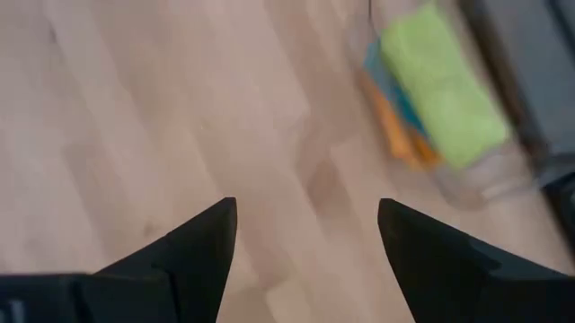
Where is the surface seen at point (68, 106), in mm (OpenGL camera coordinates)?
(-250, 65, -332)

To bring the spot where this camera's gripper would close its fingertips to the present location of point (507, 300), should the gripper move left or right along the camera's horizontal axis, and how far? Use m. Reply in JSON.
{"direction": "right", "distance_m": 0.031}

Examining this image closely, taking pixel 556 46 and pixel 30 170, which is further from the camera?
pixel 556 46

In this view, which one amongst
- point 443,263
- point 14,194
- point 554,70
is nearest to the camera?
point 443,263

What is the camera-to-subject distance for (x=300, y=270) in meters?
0.354

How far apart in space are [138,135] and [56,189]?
0.363 feet

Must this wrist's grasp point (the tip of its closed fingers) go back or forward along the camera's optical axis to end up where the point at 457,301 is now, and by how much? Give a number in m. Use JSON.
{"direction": "back", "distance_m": 0.042}

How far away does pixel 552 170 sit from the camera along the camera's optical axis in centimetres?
38.2

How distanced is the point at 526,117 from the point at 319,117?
275 mm

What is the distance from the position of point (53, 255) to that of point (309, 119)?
0.334 metres

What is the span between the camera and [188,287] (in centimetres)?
6.4

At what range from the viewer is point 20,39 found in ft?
1.078

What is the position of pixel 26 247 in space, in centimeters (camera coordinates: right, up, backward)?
(-29.3, -9.5, -32.6)

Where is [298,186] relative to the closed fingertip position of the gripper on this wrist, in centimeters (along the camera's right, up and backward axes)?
(0.4, -1.0, -24.5)

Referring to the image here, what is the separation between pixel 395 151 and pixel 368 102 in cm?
6.9

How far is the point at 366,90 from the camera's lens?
0.364m

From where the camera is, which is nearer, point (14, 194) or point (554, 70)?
point (14, 194)

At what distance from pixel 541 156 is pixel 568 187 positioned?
5.1 cm

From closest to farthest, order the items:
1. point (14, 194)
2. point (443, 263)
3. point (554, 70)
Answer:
1. point (443, 263)
2. point (14, 194)
3. point (554, 70)

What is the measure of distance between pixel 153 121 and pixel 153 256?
31.3 cm

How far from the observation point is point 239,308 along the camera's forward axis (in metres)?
0.346

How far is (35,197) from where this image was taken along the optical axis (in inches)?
12.89

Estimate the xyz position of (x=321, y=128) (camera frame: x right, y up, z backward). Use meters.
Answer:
(0.042, 0.041, -0.358)

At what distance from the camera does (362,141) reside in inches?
14.28

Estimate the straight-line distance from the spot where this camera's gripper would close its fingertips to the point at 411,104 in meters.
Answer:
0.245

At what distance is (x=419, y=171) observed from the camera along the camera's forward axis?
1.209 feet

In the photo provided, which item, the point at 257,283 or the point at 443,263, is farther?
the point at 257,283
